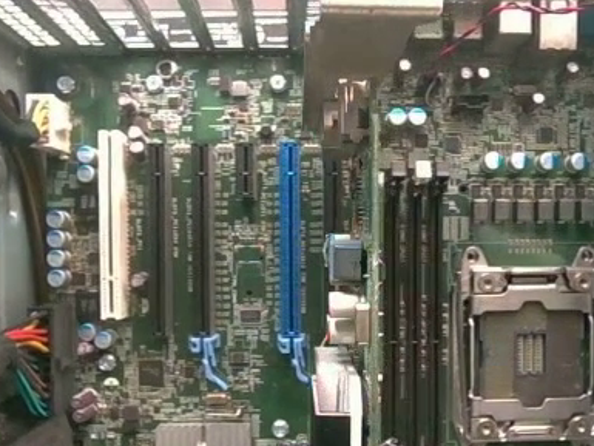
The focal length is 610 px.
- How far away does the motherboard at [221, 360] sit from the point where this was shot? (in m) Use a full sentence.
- The depth of the motherboard at [221, 360] is 0.288 m.
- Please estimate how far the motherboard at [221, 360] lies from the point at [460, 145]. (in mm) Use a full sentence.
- A straight line from the motherboard at [221, 360] to the point at [460, 145] would be 154 mm long.
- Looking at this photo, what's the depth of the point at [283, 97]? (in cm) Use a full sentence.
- The camera sees the point at [283, 97] at a depth of 29.5 cm.
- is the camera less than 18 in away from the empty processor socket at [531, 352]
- Yes.
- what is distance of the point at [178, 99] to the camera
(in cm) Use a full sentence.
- The distance between the lens and the point at [178, 99] is 29.4 cm.
